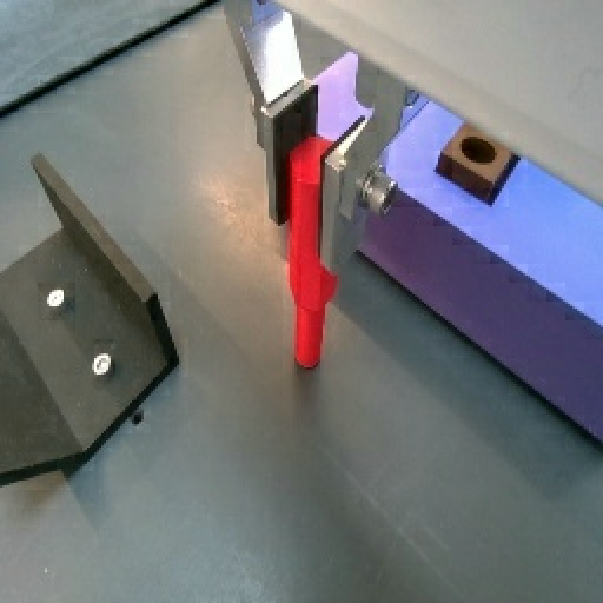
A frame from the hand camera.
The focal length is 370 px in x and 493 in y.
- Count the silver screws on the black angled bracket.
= There are two silver screws on the bracket.
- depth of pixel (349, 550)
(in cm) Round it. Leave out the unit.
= 16
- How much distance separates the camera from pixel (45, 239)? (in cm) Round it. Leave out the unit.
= 24
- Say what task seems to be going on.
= Peg insertion
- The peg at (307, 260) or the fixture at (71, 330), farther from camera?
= fixture
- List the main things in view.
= Gripper, red peg, black bracket, purple block, brown block with a hole
